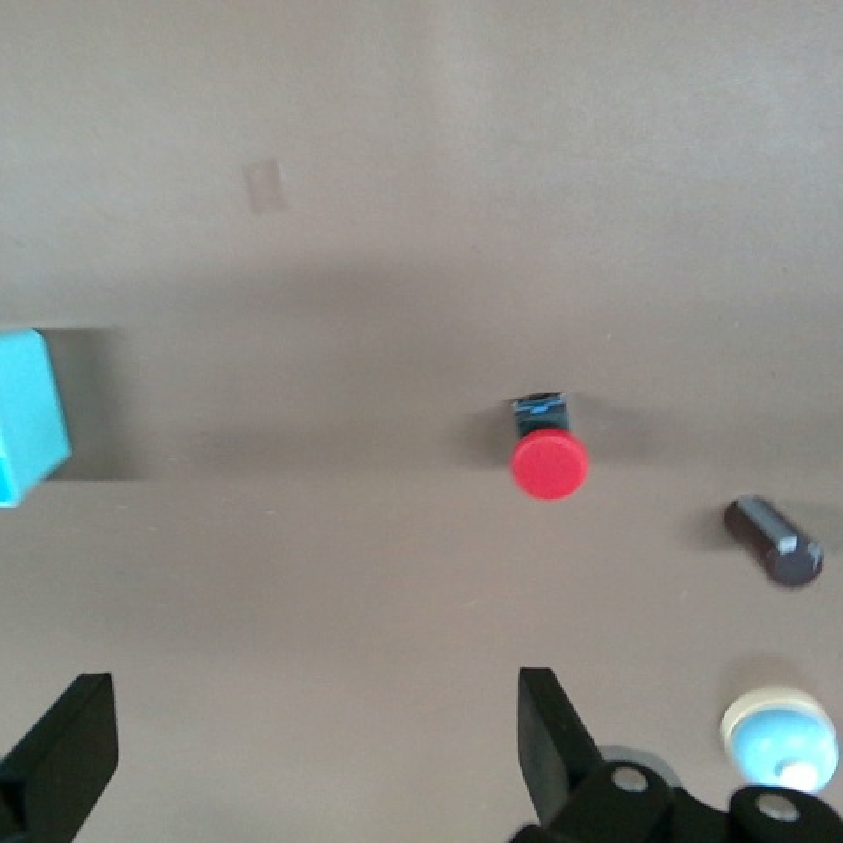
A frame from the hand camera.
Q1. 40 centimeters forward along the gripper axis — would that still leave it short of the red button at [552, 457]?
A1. no

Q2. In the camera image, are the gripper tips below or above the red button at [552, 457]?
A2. below

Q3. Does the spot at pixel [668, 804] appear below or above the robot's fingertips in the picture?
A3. below

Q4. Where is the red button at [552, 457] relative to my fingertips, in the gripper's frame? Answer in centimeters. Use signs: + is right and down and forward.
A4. [+10.6, -3.2, +18.5]

